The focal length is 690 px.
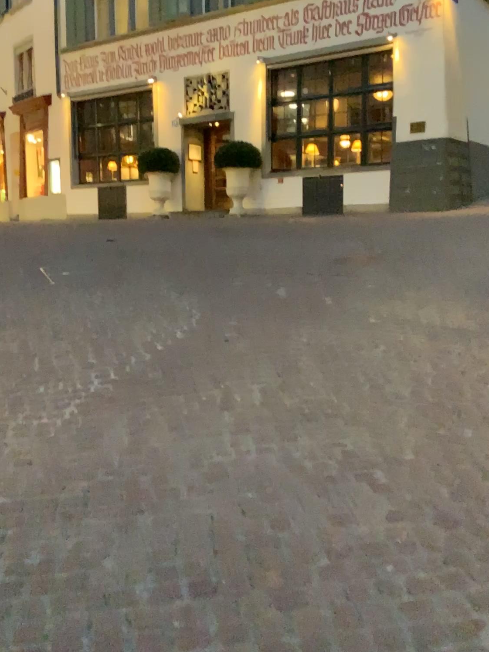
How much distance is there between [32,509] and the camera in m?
2.60

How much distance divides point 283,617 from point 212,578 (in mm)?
284

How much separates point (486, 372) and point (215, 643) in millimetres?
2531

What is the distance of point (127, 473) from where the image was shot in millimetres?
2867

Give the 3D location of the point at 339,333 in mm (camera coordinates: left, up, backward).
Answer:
(-656, -51, -4770)

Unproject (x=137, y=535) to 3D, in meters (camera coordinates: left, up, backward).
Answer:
(0.36, -0.71, -2.41)

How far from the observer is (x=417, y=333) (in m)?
4.67

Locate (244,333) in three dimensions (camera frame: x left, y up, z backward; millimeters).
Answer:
(-3, -51, -4870)

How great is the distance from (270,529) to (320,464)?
1.76ft

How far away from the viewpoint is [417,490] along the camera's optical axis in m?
2.65

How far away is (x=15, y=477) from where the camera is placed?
287 centimetres

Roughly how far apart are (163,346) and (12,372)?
96 centimetres

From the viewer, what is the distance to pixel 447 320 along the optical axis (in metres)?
4.91

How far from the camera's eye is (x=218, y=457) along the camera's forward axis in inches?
118

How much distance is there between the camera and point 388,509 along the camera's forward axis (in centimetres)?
253

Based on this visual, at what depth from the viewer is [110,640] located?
1.91m
